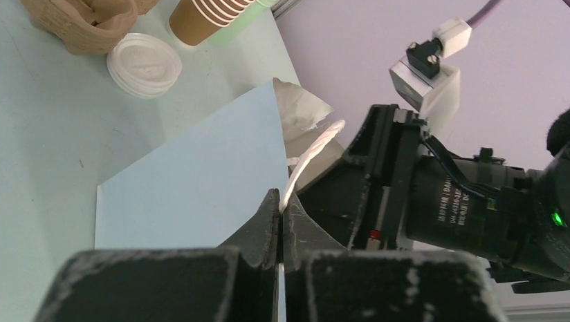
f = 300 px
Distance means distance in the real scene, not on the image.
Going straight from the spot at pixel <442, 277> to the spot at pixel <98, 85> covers 468 millimeters.
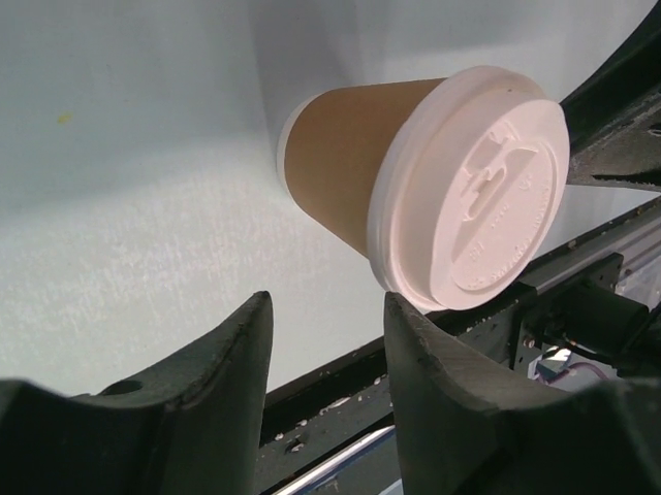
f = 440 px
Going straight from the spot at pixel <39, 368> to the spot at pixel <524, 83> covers 215 millimeters.
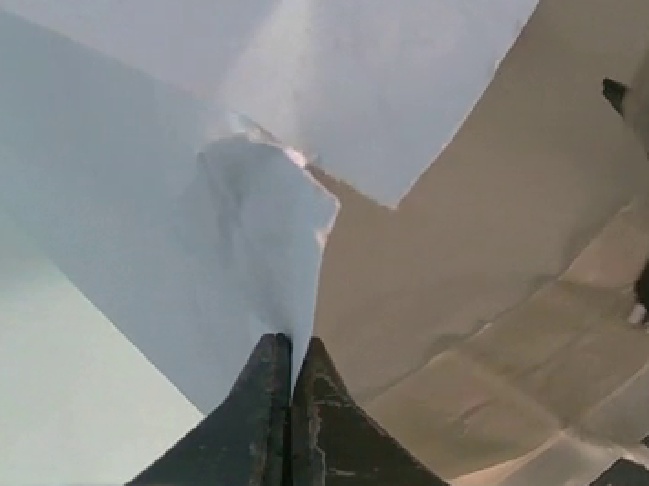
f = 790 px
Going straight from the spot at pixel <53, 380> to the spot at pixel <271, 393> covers 251 millimeters.
